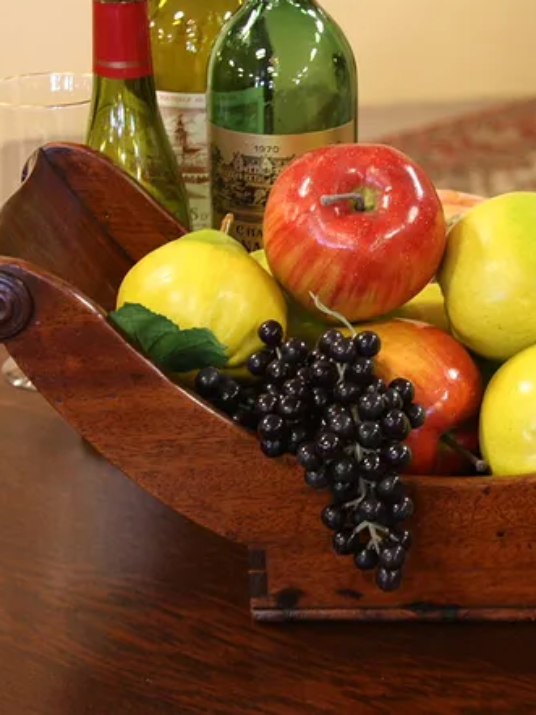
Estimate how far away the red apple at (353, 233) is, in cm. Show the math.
Edges: (262, 232), (446, 232)
Actual span ~ 9.8 cm
Span in the image = 446 - 262 = 184 px
Focal length ~ 1470 px
Depth = focal length * actual span / span in the image = 1470 * 9.8 / 184 = 78.3 cm
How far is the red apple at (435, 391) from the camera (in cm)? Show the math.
Edges: (405, 319), (460, 473)
Actual span ~ 8.7 cm
Span in the image = sqrt((460 - 405)**2 + (473 - 319)**2) = 164 px
Depth = focal length * actual span / span in the image = 1470 * 8.7 / 164 = 78.0 cm
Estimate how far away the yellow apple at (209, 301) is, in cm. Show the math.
Edges: (144, 356), (256, 260)
Actual span ~ 7.8 cm
Span in the image = sqrt((256 - 144)**2 + (356 - 260)**2) = 148 px
Depth = focal length * actual span / span in the image = 1470 * 7.8 / 148 = 77.5 cm
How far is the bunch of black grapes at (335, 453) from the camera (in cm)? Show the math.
Edges: (202, 369), (394, 589)
Actual span ~ 13.9 cm
Span in the image = sqrt((394 - 202)**2 + (589 - 369)**2) = 292 px
Depth = focal length * actual span / span in the image = 1470 * 13.9 / 292 = 70.0 cm
